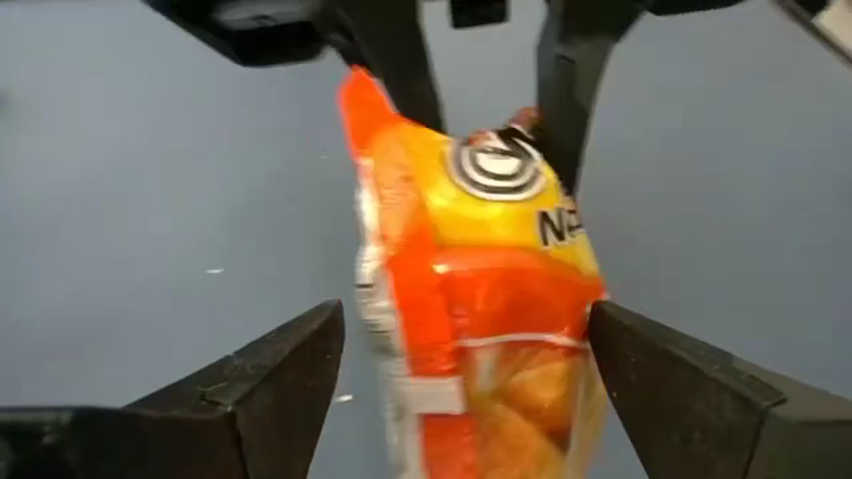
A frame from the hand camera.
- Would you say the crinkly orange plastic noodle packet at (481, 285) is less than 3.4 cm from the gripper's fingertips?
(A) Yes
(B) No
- A
